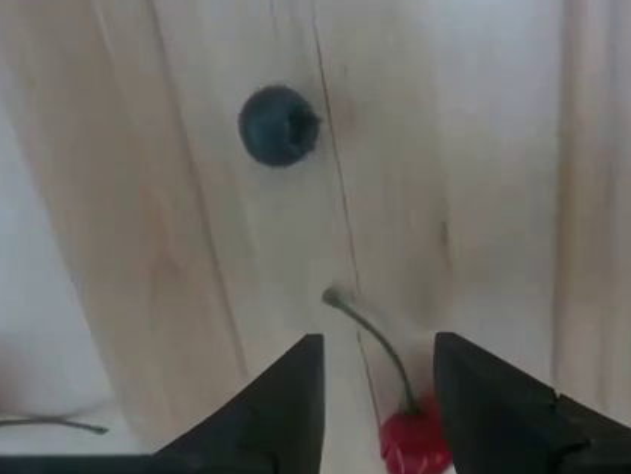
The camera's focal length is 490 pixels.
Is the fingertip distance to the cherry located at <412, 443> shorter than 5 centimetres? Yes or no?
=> yes
